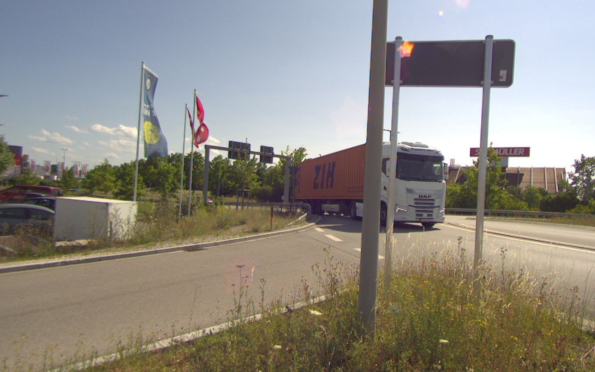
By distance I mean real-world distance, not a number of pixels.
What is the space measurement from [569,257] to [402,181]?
798 centimetres

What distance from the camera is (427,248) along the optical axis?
9.00m

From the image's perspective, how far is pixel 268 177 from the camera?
76.3m

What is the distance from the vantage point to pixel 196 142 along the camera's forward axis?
21356 millimetres

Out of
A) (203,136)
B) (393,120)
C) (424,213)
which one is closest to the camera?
(393,120)

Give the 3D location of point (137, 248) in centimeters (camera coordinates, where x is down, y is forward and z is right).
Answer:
(131, 811, -347)

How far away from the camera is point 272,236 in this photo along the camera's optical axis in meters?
11.1

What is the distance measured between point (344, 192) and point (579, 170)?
4907 cm

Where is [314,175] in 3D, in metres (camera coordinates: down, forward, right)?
(-0.69, 25.96, 1.26)

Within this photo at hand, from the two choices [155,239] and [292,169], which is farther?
[292,169]

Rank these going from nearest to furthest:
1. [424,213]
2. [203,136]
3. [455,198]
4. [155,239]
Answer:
1. [155,239]
2. [424,213]
3. [203,136]
4. [455,198]

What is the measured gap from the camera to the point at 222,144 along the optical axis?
1699 inches

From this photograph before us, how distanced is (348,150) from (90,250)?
14811 mm

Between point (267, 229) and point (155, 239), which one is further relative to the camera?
point (267, 229)

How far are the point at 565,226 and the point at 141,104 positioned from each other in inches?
836

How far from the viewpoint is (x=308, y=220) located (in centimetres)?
1569

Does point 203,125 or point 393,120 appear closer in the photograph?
point 393,120

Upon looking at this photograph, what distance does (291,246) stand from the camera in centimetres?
907

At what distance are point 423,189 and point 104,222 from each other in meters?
12.3

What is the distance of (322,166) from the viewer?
24.9 meters

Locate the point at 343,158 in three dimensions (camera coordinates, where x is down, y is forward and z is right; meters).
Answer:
(-1.55, 21.50, 2.74)

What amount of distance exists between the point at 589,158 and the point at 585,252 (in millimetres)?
55748

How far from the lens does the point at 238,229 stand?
12925 millimetres
